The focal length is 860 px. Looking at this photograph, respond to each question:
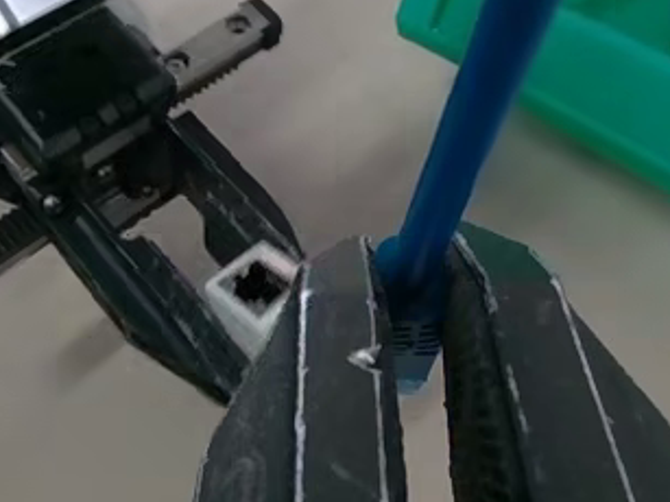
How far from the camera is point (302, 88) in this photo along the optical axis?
289 millimetres

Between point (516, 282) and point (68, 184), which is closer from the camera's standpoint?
point (516, 282)

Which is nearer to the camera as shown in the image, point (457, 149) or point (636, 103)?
point (457, 149)

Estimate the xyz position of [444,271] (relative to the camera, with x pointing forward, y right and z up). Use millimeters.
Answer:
(88, 11, -2)

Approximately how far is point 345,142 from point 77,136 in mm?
102

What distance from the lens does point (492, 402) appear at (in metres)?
0.069

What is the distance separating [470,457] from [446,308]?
0.017 meters

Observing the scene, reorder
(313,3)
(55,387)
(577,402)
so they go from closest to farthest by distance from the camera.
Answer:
(577,402) < (55,387) < (313,3)

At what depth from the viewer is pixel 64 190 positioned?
197 mm

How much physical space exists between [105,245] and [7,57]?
0.047 metres

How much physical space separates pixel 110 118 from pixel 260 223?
0.041m

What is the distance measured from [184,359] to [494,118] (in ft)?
0.409

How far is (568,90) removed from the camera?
0.224 m

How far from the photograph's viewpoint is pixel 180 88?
0.207m

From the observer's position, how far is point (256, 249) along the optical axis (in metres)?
0.190

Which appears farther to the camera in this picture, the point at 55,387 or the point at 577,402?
the point at 55,387

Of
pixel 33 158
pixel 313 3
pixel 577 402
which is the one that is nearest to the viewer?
pixel 577 402

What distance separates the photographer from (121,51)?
0.640 ft

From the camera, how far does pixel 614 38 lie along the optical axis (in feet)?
0.681

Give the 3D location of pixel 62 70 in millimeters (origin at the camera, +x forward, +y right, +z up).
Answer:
(189, -61, 40)

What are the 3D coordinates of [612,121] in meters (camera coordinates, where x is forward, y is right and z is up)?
(0.214, 0.069, 0.033)

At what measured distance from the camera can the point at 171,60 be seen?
21.1 centimetres

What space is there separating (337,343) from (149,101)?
0.135 meters
